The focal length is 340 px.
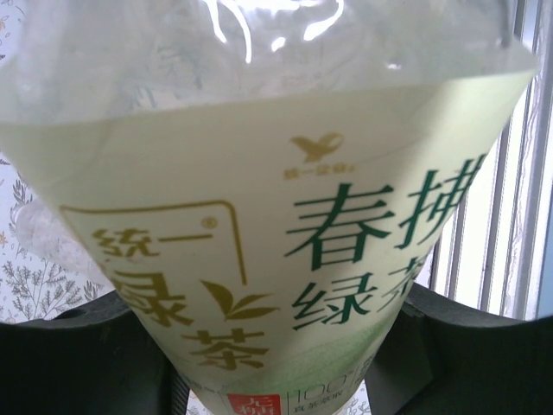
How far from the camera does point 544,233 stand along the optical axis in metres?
0.30

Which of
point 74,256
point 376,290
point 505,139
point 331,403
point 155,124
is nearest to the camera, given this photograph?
point 155,124

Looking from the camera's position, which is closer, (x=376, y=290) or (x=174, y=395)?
(x=376, y=290)

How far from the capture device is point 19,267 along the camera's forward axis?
38.4cm

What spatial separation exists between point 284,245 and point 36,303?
43.8 centimetres

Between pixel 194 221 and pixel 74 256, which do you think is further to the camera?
pixel 74 256

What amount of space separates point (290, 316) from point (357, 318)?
1.5cm

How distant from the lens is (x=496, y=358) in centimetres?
4.8

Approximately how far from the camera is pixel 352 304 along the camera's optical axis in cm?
6.5

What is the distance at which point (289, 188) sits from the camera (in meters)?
0.05

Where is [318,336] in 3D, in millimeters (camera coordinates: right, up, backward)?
(9, -26, -69)

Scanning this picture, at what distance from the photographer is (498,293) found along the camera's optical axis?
309 millimetres

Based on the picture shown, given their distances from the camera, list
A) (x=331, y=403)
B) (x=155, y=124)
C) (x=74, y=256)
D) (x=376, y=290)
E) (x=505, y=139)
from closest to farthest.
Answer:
1. (x=155, y=124)
2. (x=376, y=290)
3. (x=331, y=403)
4. (x=505, y=139)
5. (x=74, y=256)

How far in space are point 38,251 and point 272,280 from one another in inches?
16.53

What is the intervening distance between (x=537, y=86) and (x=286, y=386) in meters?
0.36

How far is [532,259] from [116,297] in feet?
1.16

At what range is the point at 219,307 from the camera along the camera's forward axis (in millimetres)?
61

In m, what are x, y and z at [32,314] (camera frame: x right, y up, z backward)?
(-0.275, -0.121, -0.382)

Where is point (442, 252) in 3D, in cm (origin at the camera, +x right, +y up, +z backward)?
(15.9, -4.1, -31.6)

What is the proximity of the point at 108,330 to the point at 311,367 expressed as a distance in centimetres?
4.4

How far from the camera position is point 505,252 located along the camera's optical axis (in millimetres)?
308

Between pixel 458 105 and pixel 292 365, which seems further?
pixel 292 365

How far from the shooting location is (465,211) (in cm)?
31.3
